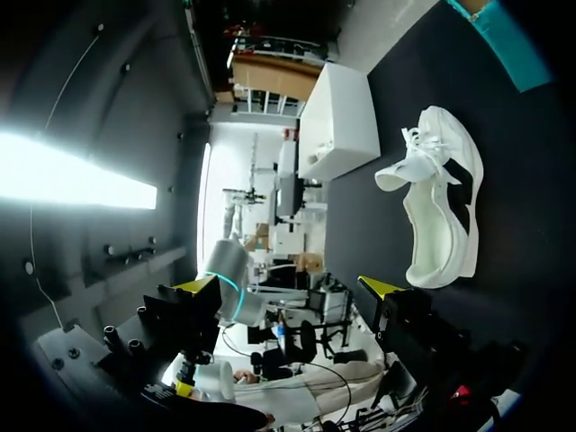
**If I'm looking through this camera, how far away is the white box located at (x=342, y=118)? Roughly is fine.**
43 centimeters.

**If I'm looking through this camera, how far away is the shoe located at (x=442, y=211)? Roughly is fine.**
18 centimeters.

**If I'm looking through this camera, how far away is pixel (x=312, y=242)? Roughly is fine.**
360 centimeters.

